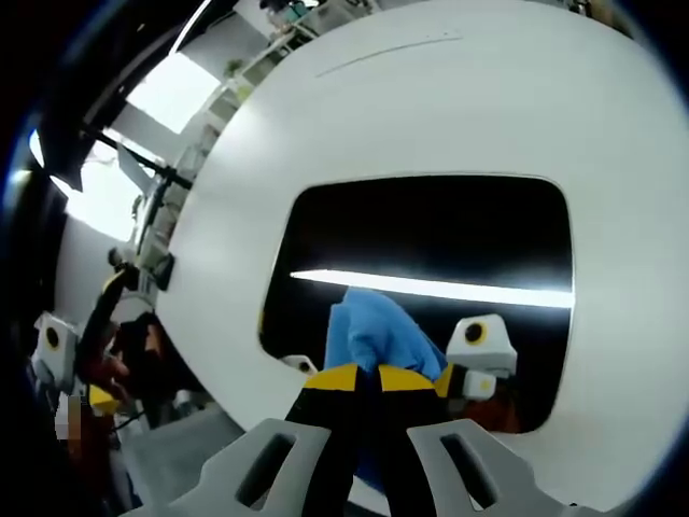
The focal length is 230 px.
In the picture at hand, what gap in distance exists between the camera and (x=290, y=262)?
0.196 meters

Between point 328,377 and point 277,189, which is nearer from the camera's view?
point 328,377

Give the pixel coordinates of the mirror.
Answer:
(431, 237)

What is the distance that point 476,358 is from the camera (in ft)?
0.326

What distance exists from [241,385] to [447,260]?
0.226 m

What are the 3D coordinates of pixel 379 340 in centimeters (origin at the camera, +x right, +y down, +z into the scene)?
(1.2, 4.0, 11.3)

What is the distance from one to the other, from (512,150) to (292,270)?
20.8 cm

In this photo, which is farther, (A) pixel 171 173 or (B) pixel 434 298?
(A) pixel 171 173

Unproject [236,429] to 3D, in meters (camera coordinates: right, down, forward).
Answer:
(-0.140, 0.193, 0.184)

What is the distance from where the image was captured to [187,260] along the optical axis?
1.189ft

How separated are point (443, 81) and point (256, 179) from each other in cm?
27.9

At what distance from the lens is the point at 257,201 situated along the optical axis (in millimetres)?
267

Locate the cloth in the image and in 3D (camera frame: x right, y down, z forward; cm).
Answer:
(375, 333), at (1.0, 3.7, 11.6)

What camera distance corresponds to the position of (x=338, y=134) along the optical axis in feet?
0.747

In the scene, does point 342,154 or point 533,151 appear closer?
point 533,151

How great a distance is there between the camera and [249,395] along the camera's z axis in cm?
18.2

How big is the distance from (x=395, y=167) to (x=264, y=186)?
7.22 inches

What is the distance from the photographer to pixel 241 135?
0.435 meters

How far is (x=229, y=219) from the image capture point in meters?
0.298
